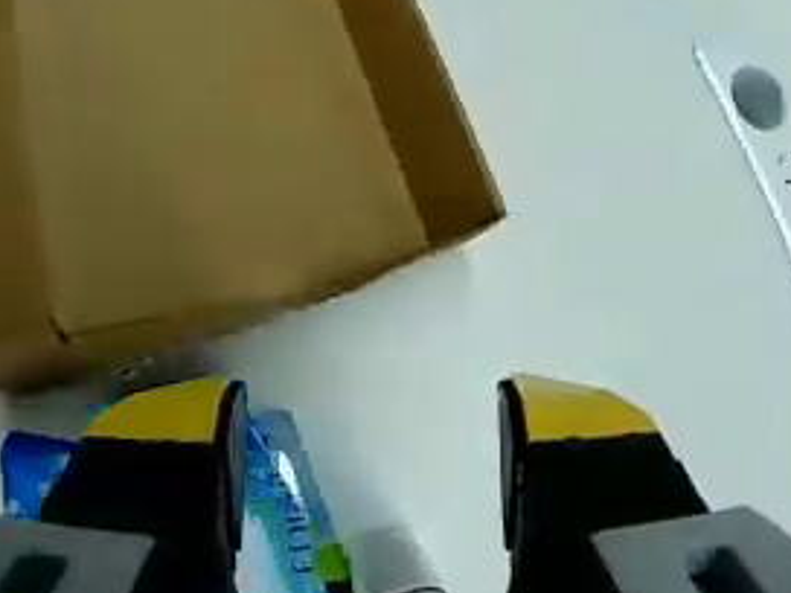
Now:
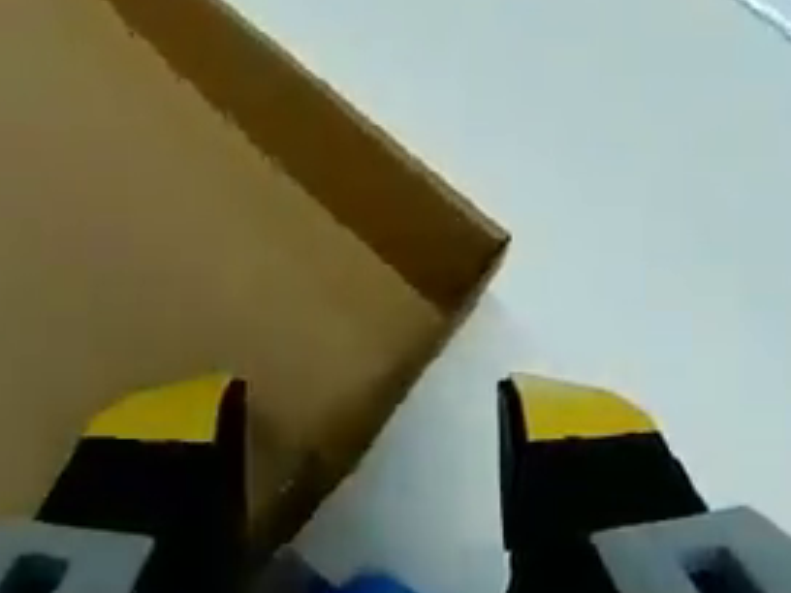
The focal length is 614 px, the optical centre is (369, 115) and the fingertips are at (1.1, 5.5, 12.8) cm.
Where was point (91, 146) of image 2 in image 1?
[245, 2]
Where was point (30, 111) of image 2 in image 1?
out of view
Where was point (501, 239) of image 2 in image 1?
[500, 213]
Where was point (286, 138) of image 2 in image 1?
[385, 72]
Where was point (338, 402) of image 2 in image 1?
[331, 264]
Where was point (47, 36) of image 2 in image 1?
out of view
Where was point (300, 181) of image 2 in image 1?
[381, 105]
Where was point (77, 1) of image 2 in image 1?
out of view
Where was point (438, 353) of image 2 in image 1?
[405, 265]
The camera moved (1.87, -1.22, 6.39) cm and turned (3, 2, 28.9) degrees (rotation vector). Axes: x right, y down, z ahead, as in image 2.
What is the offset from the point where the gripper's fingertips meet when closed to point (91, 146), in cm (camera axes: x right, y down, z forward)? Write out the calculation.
Match in image 1: (245, 2)
Lens distortion: too large to triangulate
Estimated depth ≈ 20.5 cm
Right of the camera ≈ -10.0 cm
Down from the camera ≈ 1.1 cm
From the fingertips = (right, down, depth) - fingertips = (-10.0, 1.1, 20.5) - (1.1, 5.5, 12.8) = (-11.1, -4.4, 7.7) cm
Would closing now pinch that exact spot? no
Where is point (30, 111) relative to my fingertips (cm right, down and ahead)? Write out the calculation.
Match in image 1: out of view, so can't triangulate
Estimated depth ≈ 20.8 cm
Right of the camera ≈ -12.9 cm
Down from the camera ≈ -0.1 cm
From the fingertips = (right, down, depth) - fingertips = (-12.9, -0.1, 20.8) - (1.1, 5.5, 12.8) = (-14.0, -5.6, 8.0) cm
Would closing now pinch that exact spot? no
